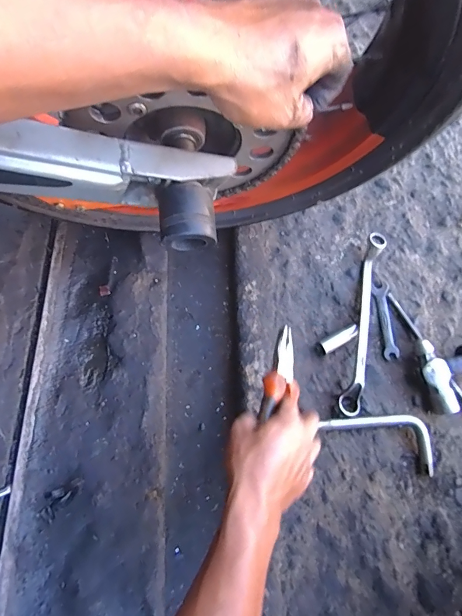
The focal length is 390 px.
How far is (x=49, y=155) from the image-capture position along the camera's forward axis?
0.915ft

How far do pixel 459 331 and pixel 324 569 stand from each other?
0.402 m

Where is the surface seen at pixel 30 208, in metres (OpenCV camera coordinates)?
(-0.261, -0.130, 0.491)

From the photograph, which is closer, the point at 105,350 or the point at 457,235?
the point at 105,350

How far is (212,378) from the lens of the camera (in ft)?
1.920

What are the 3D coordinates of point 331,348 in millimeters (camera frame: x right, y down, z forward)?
(147, 59, 579)

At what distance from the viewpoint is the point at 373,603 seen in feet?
1.563

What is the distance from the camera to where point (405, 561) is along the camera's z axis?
19.70 inches

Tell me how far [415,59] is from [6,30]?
0.333 m

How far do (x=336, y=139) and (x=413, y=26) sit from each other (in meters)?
0.156

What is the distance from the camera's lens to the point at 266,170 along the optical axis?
413 millimetres

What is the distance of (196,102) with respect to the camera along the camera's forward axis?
0.302 m

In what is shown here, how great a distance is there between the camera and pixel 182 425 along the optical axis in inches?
21.98

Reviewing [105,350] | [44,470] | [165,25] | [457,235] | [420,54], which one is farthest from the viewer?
[457,235]

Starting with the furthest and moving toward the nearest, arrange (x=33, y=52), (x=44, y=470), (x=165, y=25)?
(x=44, y=470) → (x=165, y=25) → (x=33, y=52)

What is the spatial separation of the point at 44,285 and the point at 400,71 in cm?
52.3

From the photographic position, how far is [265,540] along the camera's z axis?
0.330 m

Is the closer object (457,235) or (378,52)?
(378,52)

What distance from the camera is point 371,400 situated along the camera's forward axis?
568mm

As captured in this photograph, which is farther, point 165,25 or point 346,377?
point 346,377

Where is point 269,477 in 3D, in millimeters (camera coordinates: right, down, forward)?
(34, 151, 351)

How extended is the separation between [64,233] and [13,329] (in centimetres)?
17.3

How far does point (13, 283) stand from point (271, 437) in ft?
1.417
